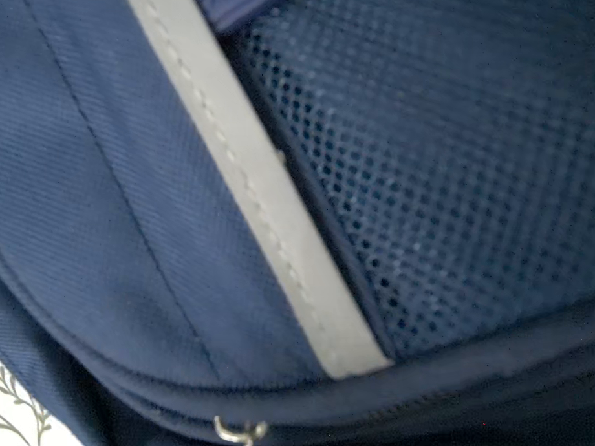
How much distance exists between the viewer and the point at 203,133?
68 millimetres

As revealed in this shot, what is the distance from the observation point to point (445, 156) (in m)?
0.065

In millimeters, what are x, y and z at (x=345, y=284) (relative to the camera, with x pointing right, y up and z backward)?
(7, -9, -68)

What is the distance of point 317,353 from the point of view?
6.9cm

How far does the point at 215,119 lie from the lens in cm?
6.7

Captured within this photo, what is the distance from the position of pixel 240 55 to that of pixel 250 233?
2.7cm

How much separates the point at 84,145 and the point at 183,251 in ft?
0.090

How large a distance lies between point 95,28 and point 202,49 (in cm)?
2.1

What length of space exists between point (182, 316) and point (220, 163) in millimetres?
27

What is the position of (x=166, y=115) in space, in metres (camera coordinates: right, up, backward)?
(-0.022, 0.016, -0.070)

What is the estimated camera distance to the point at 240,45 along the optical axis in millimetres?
71

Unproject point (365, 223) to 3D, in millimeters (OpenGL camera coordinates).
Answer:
(10, 0, -67)

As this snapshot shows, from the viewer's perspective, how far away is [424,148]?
66mm

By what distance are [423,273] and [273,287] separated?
0.023 meters

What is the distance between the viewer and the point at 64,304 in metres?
0.080

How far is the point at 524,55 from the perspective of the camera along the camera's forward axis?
2.50 inches

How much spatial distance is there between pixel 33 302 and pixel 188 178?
45 millimetres

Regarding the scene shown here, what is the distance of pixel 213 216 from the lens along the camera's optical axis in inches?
2.74
